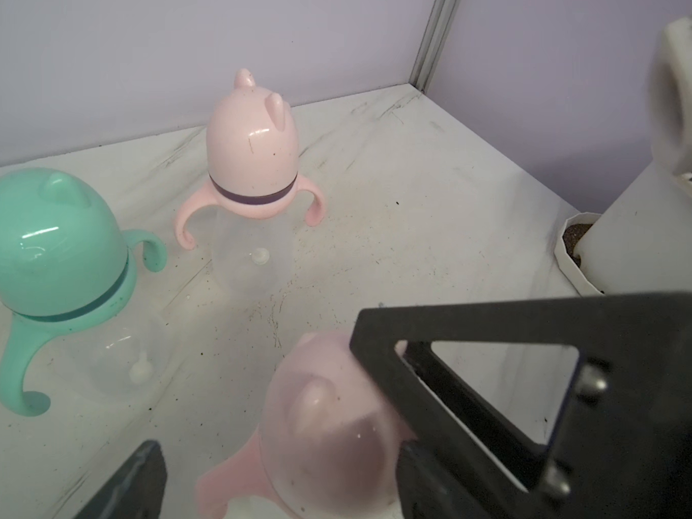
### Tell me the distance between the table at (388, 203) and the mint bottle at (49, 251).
Approximately 39.5 centimeters

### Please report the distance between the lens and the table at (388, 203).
Approximately 47.8 centimeters

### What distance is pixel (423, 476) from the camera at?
Approximately 8.4 centimeters

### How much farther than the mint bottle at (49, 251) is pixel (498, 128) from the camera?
Approximately 54.2 centimeters

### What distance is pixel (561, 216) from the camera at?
Approximately 53.9 centimeters

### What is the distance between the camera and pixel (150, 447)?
Approximately 8.3 centimeters

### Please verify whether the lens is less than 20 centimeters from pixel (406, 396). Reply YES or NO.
YES

